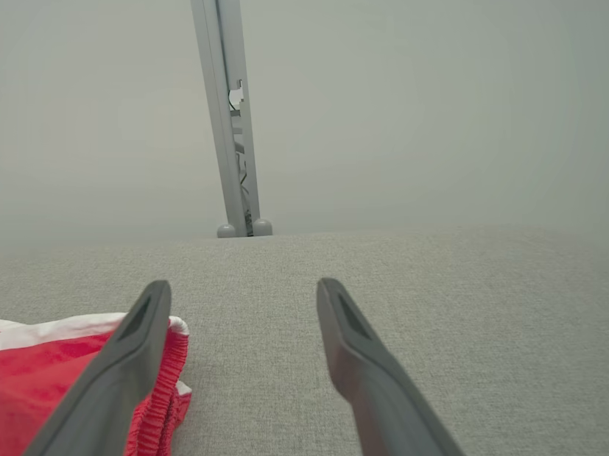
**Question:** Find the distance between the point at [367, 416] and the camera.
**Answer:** 2.8 inches

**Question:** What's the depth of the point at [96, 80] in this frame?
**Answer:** 23.0 inches

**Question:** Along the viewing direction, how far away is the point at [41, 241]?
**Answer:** 27.3 inches

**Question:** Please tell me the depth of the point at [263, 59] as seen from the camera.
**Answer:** 23.9 inches

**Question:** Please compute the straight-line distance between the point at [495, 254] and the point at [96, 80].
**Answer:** 25.0 inches

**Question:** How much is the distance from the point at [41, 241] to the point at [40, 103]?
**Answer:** 11.4 inches

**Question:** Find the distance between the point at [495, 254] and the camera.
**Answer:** 15.3 inches

